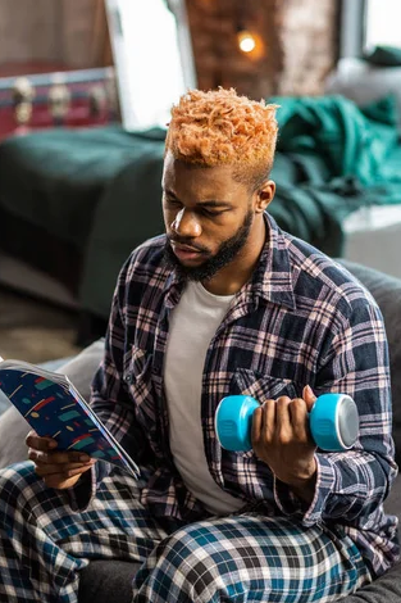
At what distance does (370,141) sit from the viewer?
469 centimetres

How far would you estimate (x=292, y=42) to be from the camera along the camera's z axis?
704 cm

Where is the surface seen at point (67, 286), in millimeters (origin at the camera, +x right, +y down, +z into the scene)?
(-545, -60, 4747)

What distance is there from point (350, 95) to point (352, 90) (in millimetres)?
29

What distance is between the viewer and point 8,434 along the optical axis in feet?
7.61

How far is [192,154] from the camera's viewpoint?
1.71m

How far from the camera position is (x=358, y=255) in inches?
164

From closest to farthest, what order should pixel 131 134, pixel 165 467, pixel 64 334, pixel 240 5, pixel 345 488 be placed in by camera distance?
1. pixel 345 488
2. pixel 165 467
3. pixel 64 334
4. pixel 131 134
5. pixel 240 5

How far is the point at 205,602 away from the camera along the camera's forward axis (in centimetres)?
163

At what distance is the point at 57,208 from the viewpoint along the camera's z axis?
4647mm

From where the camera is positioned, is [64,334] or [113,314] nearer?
[113,314]

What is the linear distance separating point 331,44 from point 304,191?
3.28 m

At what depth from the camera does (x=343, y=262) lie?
2.51 m

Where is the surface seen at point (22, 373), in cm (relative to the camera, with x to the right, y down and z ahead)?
(-26, 10, 167)

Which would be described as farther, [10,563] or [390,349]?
[390,349]

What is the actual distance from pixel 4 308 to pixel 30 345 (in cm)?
59

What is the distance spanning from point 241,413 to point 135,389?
1.51 feet

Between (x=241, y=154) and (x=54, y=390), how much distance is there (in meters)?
0.44

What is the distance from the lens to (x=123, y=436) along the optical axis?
6.53 feet

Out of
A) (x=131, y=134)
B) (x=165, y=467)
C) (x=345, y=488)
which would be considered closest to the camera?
(x=345, y=488)

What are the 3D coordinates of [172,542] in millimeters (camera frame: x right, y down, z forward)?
(-41, 351, 1704)

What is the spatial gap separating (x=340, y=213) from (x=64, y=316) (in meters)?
1.38
